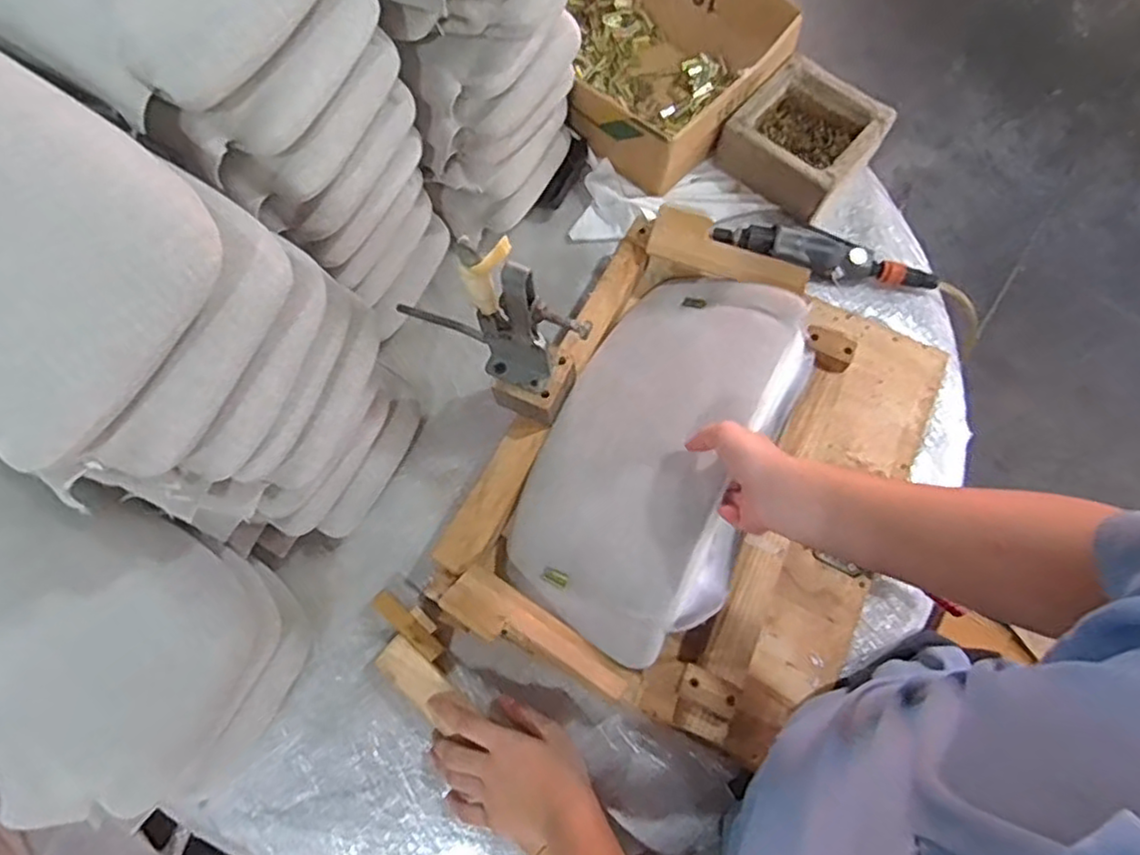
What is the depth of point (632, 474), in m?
0.680
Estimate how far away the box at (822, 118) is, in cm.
89.4
